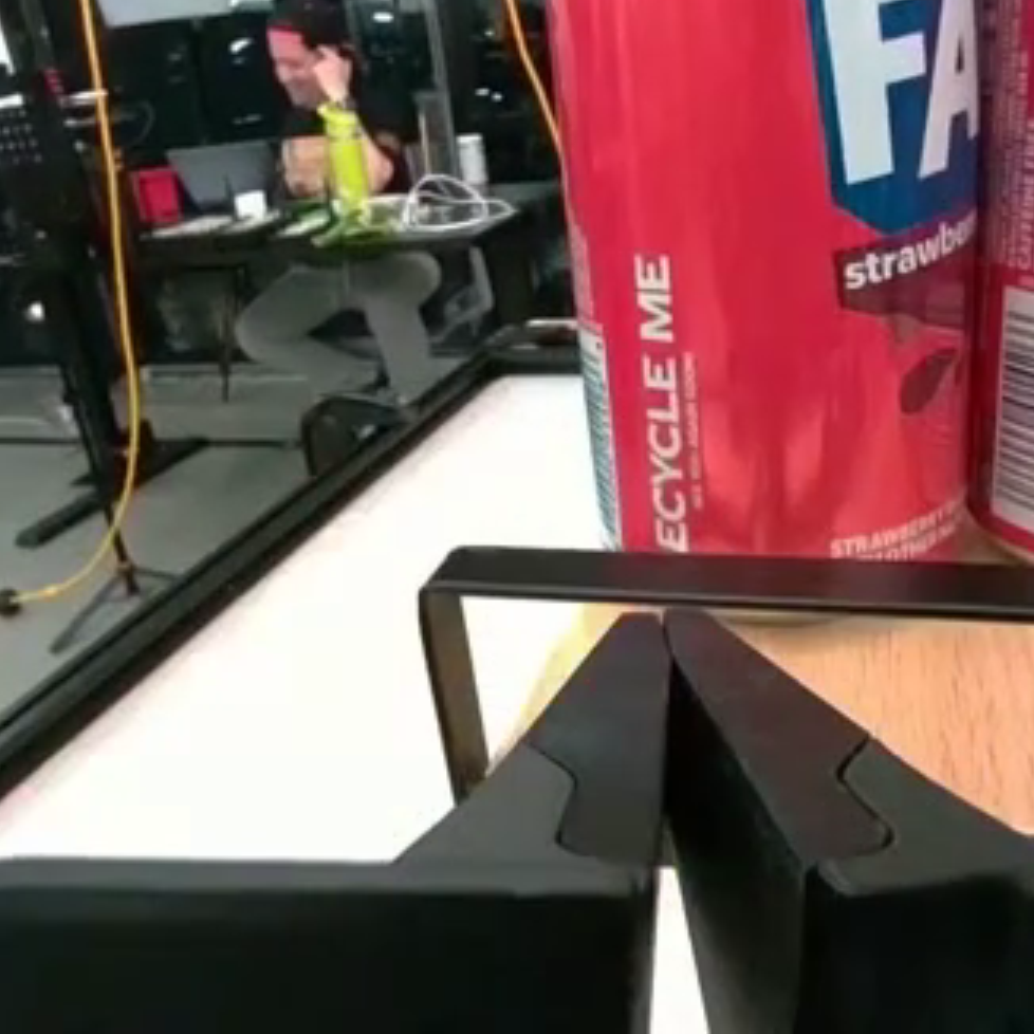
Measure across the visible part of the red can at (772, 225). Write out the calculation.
Physical size ≈ 6.3 cm
Edges: (569, 225), (975, 225)
Apparent size = 975 - 569 = 406 px
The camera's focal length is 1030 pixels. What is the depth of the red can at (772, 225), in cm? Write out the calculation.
Depth = focal length * physical size / apparent size = 1030 * 6.3 / 406 = 16.0 cm
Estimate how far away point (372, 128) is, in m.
2.801
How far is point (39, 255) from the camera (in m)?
2.270
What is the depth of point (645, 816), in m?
0.064
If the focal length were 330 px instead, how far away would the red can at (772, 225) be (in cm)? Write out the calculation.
Depth = focal length * physical size / apparent size = 330 * 6.3 / 406 = 5.1 cm
